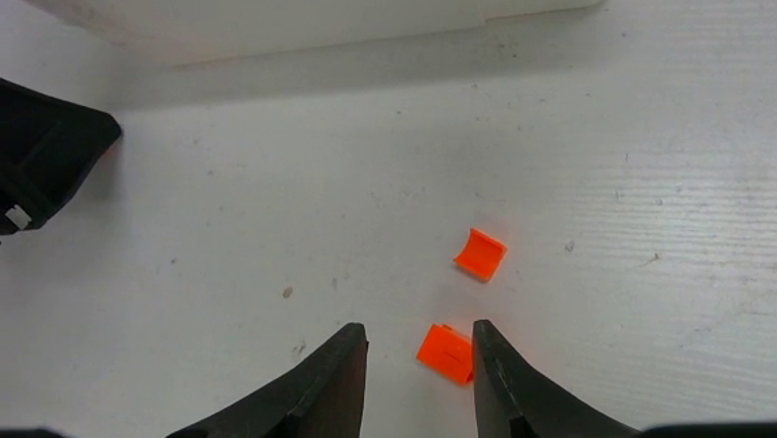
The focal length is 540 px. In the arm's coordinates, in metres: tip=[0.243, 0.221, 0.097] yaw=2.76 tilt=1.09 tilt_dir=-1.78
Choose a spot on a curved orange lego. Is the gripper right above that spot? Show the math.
Curved orange lego: at (481, 259)
Spot straight below the gripper: (484, 342)
Offset right in the image ≈ 0.001 m
Offset up in the image ≈ 0.034 m
Image right, in the arm's axes = (cos(yaw), sin(yaw)) = (cos(2.76), sin(2.76)) = (-0.928, 0.372)
Image up, in the arm's axes = (-sin(yaw), cos(yaw)) = (-0.372, -0.928)
Move = offset right × image right + offset up × image up = 0.001 × (-0.928, 0.372) + 0.034 × (-0.372, -0.928) = (-0.014, -0.031) m
Target = tip + move = (0.243, 0.221) + (-0.014, -0.031) = (0.229, 0.190) m
Distance to move = √((-0.014)² + (-0.031)²) = 0.034 m
Lined up (within 0.02 m)? 0.034 ≥ 0.02, so no
